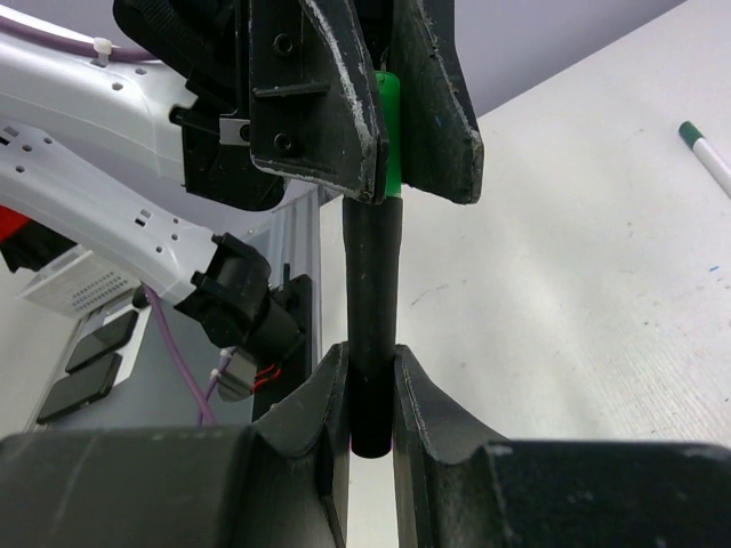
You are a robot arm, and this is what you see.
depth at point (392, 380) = 12.6 centimetres
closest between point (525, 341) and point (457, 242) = point (525, 341)
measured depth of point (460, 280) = 45.0 centimetres
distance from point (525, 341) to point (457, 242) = 14.9 centimetres
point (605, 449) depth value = 3.3 centimetres
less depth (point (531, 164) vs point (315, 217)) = point (531, 164)
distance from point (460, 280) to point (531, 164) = 16.3 centimetres
